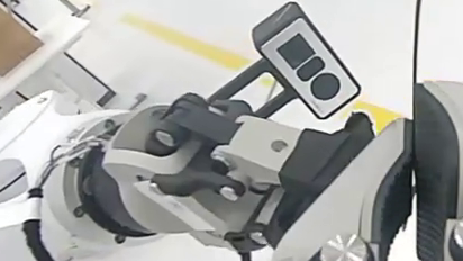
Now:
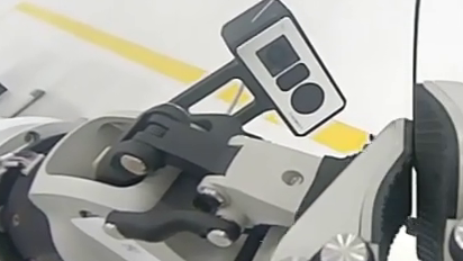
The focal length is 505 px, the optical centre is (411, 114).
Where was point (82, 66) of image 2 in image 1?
[176, 71]
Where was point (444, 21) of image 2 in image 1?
out of view
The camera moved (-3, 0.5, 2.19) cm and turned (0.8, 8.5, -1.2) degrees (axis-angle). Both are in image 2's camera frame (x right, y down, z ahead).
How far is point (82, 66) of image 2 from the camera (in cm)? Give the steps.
Same point in image 1: (176, 71)
Lens distortion: small
With the camera's turn undone = (176, 71) rotated by (-0.8, -8.5, 1.2) degrees = (79, 69)
Shift in x = 79 − 82 = -3 px, too small to triangulate
Estimated depth ≈ 287.8 cm
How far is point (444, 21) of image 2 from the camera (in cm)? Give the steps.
Same point in image 1: out of view, so can't triangulate
Estimated depth ≈ 194.9 cm
